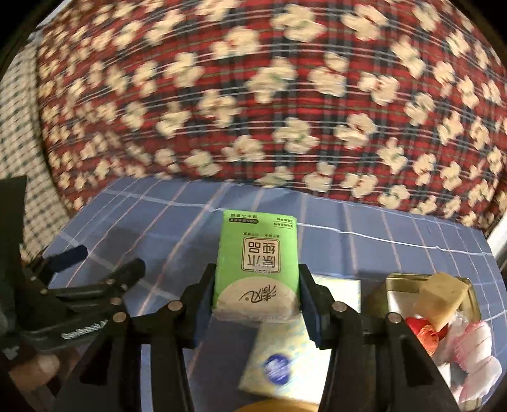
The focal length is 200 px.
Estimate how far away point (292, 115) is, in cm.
29.0
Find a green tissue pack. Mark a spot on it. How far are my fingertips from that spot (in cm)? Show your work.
Where the fingertips would meet: at (257, 271), depth ≈ 12.9 cm
Green tissue pack: at (257, 272), depth ≈ 10.1 cm
Ahead = object depth − fingertip depth = 10.1 − 12.9 = -2.8 cm
Right of the fingertips ≈ 0.0 cm
Down from the fingertips ≈ -0.8 cm
Total distance = √(ahead² + right² + down²) = √((-2.8)² + 0.0² + (-0.8)²) = 2.9 cm
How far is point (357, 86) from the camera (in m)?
0.23
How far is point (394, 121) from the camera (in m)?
0.25
